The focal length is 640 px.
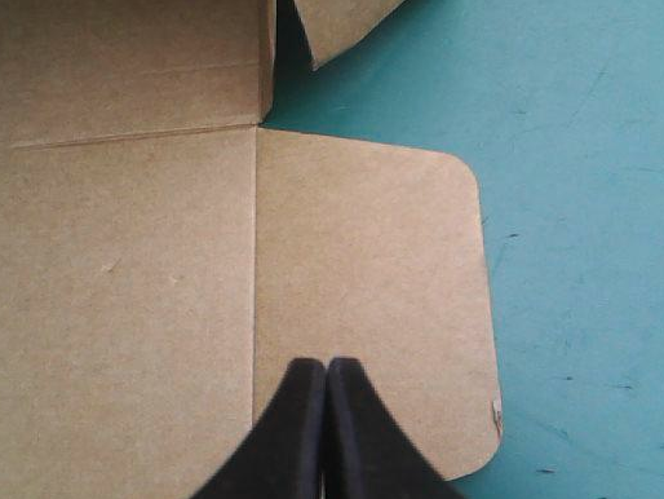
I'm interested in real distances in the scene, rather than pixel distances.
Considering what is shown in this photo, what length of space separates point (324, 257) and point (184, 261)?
6.3 cm

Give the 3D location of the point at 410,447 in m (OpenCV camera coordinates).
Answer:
(0.011, 0.027, 0.089)

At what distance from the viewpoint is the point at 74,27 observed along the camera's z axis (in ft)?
1.068

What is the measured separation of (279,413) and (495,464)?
6.56 inches

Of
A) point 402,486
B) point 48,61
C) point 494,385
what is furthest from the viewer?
point 48,61

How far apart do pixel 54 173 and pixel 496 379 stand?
0.724 feet

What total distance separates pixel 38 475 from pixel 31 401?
30mm

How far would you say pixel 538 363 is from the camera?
0.245 meters

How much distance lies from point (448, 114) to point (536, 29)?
0.180 ft

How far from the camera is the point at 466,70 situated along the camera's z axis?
28.5cm

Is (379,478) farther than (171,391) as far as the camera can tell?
No

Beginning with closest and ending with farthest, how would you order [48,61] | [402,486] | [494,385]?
[402,486] < [494,385] < [48,61]

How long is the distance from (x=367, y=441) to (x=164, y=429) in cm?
19.2

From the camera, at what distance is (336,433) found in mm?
94

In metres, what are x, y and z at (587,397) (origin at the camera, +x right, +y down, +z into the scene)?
(0.093, 0.054, 0.238)

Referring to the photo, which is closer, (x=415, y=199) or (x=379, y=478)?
(x=379, y=478)

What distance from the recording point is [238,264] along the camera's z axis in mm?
274

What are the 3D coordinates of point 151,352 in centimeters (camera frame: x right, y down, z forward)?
(-7.6, 4.3, 27.0)

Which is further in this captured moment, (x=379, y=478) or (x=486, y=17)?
(x=486, y=17)

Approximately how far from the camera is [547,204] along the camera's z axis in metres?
0.261

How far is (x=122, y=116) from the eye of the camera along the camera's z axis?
12.03 inches

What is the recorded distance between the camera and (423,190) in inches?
10.58

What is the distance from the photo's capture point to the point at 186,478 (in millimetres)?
253
